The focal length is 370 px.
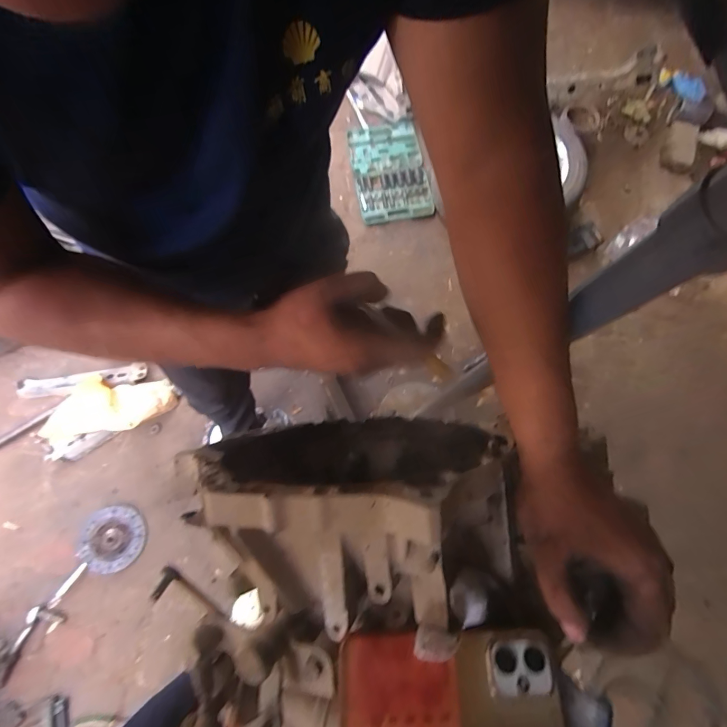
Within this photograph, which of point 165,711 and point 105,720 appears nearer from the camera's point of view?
point 165,711

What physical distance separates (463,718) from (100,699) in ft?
4.505

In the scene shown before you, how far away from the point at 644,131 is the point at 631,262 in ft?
6.560

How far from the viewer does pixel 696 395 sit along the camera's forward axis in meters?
1.320

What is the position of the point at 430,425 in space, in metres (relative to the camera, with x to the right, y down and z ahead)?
(0.094, 0.087, 0.520)

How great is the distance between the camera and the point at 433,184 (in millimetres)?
1593

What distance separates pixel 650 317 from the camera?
58.40 inches

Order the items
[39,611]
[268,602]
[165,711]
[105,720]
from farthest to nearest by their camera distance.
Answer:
[39,611]
[105,720]
[165,711]
[268,602]

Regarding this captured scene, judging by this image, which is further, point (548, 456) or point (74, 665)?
point (74, 665)

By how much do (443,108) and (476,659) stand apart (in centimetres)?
39.6

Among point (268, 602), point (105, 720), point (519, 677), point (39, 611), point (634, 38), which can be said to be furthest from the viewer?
point (634, 38)

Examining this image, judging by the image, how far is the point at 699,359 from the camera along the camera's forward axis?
1.360 m

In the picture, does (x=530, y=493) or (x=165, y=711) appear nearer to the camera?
(x=530, y=493)

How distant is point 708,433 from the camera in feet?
4.190

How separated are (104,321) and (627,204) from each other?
2030 mm

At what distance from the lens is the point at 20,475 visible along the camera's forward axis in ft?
4.252

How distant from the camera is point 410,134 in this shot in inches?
64.92

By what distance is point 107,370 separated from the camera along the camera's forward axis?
4.589ft

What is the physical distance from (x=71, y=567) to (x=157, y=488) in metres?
0.318

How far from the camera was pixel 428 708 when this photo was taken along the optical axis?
0.252m

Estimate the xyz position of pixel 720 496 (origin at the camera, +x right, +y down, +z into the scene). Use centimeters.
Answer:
(120.2, 44.7, 124.0)

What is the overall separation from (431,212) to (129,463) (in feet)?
5.047

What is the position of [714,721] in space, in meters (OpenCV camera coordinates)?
(1.035, 1.056, 1.088)
